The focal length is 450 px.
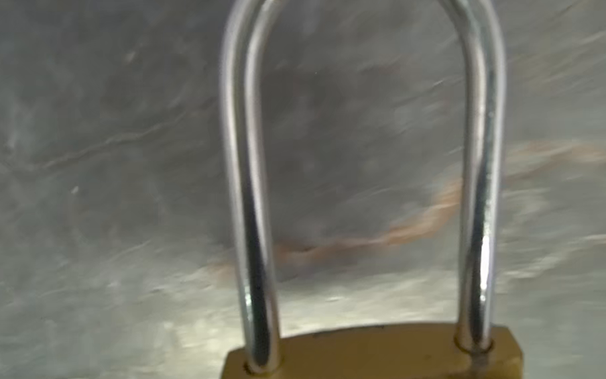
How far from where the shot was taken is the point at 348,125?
0.141 m

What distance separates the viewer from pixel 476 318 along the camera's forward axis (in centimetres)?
8.4

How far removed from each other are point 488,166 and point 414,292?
82 millimetres

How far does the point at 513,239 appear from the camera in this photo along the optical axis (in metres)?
0.150

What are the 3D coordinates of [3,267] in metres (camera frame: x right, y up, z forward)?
(-0.085, -0.021, 0.146)

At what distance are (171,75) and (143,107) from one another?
0.012m

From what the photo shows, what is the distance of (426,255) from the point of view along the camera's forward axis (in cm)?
15.0

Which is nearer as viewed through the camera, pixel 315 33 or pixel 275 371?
pixel 275 371

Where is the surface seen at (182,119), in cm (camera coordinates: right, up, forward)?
(-3.4, 2.0, 13.9)

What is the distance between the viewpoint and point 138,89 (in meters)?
0.137

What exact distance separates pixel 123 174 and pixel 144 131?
14 millimetres

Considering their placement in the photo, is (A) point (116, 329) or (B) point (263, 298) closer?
(B) point (263, 298)

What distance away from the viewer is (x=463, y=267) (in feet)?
0.278

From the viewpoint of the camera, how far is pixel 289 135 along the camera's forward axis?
0.462 feet

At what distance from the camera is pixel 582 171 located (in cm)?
14.7

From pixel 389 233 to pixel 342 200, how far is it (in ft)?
0.063

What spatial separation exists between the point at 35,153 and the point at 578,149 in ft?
0.559

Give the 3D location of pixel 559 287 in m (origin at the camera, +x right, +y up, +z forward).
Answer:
(0.094, -0.033, 0.155)

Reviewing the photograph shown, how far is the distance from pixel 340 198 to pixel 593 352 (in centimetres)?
11.4

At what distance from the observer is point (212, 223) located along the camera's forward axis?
14.5 centimetres

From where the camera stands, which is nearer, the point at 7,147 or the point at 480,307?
the point at 480,307
